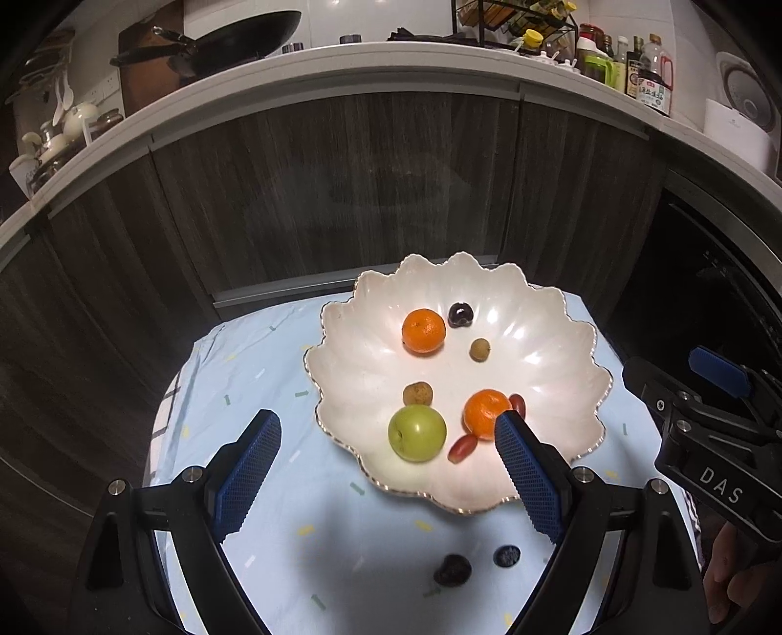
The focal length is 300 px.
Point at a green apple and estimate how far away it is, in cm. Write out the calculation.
Location: (416, 428)
Opposite edges: (388, 433), (446, 433)
Apparent span = 446 - 388 = 58 px
Physical span ≈ 4.7 cm
Depth = focal length × physical span / apparent span = 300 × 4.7 / 58 = 24.3 cm
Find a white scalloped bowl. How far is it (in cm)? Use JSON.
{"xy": [362, 367], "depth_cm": 30.8}
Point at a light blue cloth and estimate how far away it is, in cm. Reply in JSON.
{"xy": [327, 554], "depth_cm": 19.3}
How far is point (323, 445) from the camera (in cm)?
26.5
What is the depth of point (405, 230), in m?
0.49
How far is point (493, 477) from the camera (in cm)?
22.2
